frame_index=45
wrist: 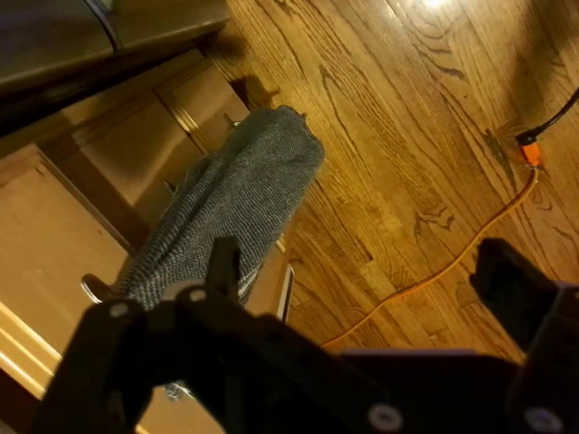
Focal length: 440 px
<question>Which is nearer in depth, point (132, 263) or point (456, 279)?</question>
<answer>point (132, 263)</answer>
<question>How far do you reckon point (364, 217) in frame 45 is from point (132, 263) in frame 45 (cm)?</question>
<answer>85.1 centimetres</answer>
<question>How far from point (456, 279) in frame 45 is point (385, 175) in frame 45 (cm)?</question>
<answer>35.9 centimetres</answer>
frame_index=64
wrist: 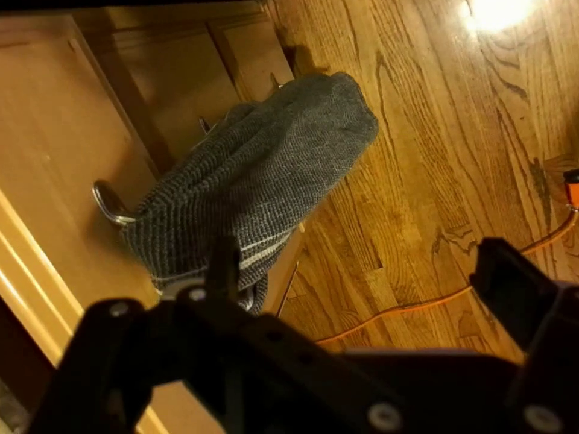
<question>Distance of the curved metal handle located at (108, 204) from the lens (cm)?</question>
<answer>25.5 centimetres</answer>
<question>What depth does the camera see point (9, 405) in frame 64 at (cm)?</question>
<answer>19.2 centimetres</answer>
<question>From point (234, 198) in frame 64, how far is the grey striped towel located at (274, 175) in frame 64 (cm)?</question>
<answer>6.2 centimetres</answer>
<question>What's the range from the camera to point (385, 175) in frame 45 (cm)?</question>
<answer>108.5 centimetres</answer>
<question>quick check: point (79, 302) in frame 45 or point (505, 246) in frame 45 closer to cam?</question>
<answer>point (505, 246) in frame 45</answer>
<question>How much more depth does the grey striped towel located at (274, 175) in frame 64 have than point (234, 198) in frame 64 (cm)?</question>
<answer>5.2 centimetres</answer>
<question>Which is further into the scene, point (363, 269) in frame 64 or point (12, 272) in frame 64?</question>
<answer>point (363, 269) in frame 64</answer>
